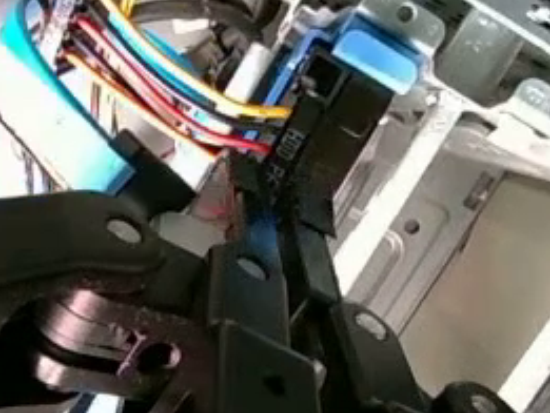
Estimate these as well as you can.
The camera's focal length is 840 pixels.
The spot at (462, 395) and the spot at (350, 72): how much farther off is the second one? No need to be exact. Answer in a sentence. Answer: From the viewpoint, the spot at (350, 72) is farther than the spot at (462, 395) by approximately 5 cm.
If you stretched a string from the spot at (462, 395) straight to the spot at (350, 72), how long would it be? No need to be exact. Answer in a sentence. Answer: The vector from the spot at (462, 395) to the spot at (350, 72) has a length of 8 cm.
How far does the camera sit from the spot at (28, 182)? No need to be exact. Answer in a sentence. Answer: From the lens, the spot at (28, 182) is about 30 cm away.
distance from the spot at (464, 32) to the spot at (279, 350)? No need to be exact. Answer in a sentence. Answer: The distance from the spot at (464, 32) to the spot at (279, 350) is 10 cm.
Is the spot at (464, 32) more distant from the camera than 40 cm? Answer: No.
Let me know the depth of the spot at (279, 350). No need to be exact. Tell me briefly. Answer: The depth at the spot at (279, 350) is 10 cm.
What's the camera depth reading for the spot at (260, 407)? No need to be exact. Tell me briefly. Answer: The depth at the spot at (260, 407) is 9 cm.
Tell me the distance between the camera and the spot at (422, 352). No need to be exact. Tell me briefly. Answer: The spot at (422, 352) sits 30 cm from the camera.
